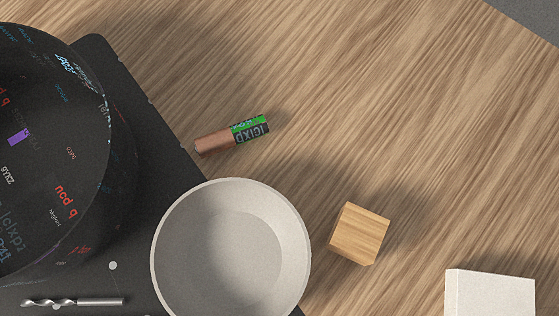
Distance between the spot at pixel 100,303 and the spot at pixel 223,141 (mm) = 127
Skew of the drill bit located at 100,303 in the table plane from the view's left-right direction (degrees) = 1
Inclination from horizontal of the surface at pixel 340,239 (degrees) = 0
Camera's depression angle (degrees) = 74
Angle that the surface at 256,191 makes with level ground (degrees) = 68
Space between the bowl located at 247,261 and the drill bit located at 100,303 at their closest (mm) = 34
